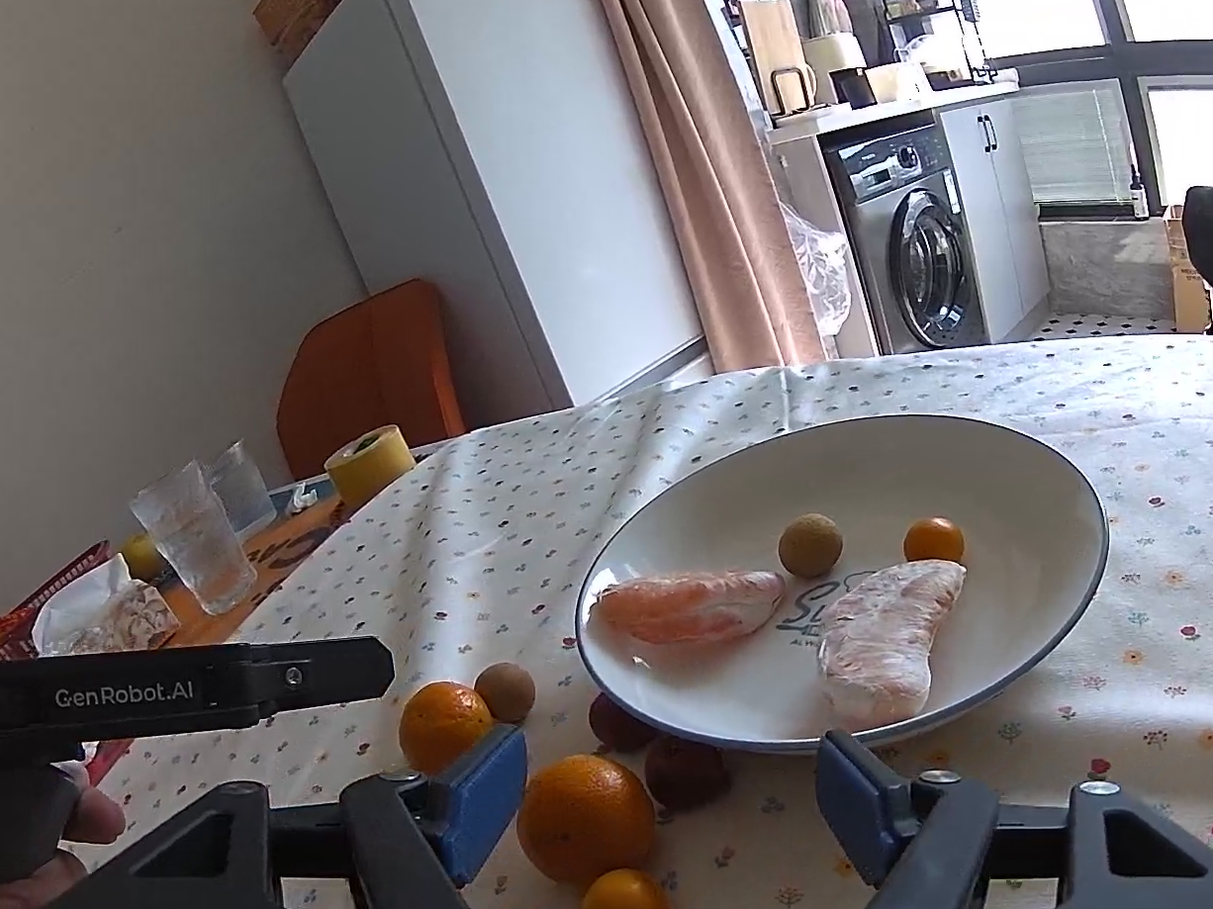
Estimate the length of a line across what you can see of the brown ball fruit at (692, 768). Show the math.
Physical size ~ 2.7 cm
Endpoints: (646, 783), (723, 758)
Size in pixels = sqrt((723 - 646)**2 + (783 - 758)**2) = 81 px
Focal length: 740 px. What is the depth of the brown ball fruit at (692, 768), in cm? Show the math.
Depth = focal length * physical size / size in pixels = 740 * 2.7 / 81 = 24.7 cm
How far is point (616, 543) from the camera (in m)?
0.324
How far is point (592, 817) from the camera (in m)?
0.215
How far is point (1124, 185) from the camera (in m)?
2.023
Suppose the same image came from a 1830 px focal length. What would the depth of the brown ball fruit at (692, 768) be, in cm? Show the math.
Depth = focal length * physical size / size in pixels = 1830 * 2.7 / 81 = 61.0 cm
